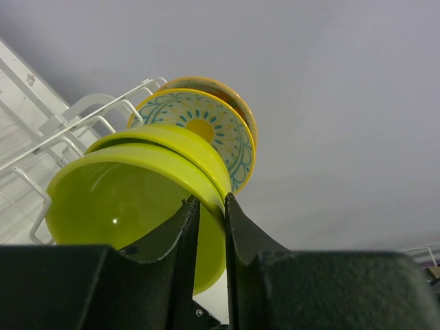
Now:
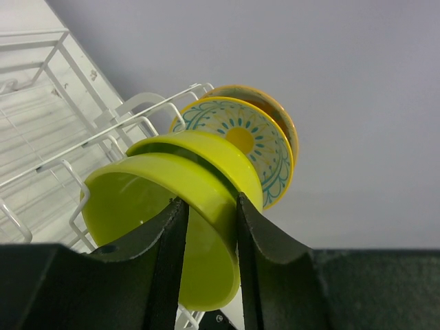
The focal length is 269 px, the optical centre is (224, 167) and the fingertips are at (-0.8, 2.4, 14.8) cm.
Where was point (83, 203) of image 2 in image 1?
[45, 211]
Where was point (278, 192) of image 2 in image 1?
[243, 177]
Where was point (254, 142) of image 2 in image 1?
[213, 132]
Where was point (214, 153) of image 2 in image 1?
[181, 144]
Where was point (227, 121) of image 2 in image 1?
[185, 113]
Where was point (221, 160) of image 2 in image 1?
[190, 150]
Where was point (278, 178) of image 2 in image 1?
[241, 163]
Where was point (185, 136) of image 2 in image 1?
[147, 129]
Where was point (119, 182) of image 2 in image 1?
[86, 182]
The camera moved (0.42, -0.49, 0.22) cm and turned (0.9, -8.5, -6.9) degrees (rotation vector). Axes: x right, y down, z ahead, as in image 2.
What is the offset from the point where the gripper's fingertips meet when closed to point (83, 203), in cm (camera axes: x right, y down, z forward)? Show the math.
Match in image 1: (45, 211)
Lens distortion: small, but the shift is too small to rely on once the turn is undone
Depth by eye ≈ 17.0 cm
Right of the camera = (x − centre x) × depth / focal length = (83 − 224) × 17.0 / 269 = -8.9 cm
Down from the camera = (y − centre y) × depth / focal length = (203 − 167) × 17.0 / 269 = 2.3 cm
Offset = (right, down, depth) − fingertips = (-8.9, 2.3, 17.0) − (-0.8, 2.4, 14.8) = (-8.1, -0.1, 2.2) cm
Between the fingers? no
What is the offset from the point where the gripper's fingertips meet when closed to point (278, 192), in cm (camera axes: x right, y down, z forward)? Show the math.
Match in image 1: (243, 177)
Lens distortion: small
With the camera's turn undone = (243, 177) rotated by (-0.9, 8.5, 6.9) degrees = (282, 186)
Parallax in y = 186 − 192 = -6 px, too small to triangulate
Depth by eye ≈ 24.4 cm
Right of the camera = (x − centre x) × depth / focal length = (278 − 224) × 24.4 / 269 = 4.9 cm
Down from the camera = (y − centre y) × depth / focal length = (192 − 167) × 24.4 / 269 = 2.3 cm
Offset = (right, down, depth) − fingertips = (4.9, 2.3, 24.4) − (-0.8, 2.4, 14.8) = (5.7, -0.1, 9.6) cm
Between the fingers? no
